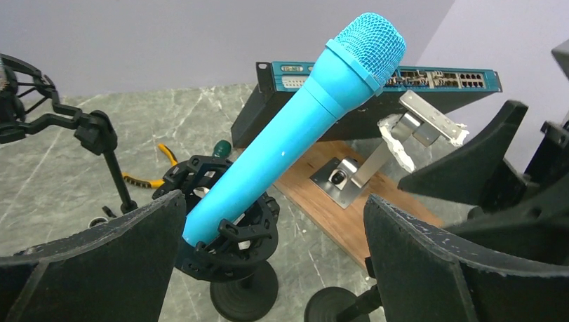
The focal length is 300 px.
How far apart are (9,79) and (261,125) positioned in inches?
13.12

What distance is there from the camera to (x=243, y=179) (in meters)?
0.221

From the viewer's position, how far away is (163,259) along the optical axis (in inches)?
4.77

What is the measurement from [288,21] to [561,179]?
681mm

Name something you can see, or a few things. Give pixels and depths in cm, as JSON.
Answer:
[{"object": "blue microphone", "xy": [292, 132], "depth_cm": 20.9}, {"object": "black cradle", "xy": [231, 248], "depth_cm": 22.8}, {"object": "wooden board", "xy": [327, 203], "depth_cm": 61.9}]

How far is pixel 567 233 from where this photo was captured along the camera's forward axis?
164 millimetres

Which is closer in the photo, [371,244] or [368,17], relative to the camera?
[371,244]

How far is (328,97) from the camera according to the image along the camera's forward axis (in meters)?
0.197

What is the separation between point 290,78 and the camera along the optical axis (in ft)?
1.322

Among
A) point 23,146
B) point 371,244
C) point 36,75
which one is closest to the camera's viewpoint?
point 371,244

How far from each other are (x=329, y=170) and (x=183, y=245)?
0.478m

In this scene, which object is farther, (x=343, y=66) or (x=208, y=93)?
(x=208, y=93)

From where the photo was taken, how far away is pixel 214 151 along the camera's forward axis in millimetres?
629

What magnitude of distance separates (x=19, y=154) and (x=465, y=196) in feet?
2.360

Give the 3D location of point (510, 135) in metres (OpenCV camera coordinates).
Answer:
(0.190, -0.022, 0.250)

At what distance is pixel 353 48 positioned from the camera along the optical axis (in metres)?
0.185

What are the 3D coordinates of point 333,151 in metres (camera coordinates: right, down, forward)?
(0.116, -0.023, 0.718)

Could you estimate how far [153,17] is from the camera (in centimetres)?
61.6
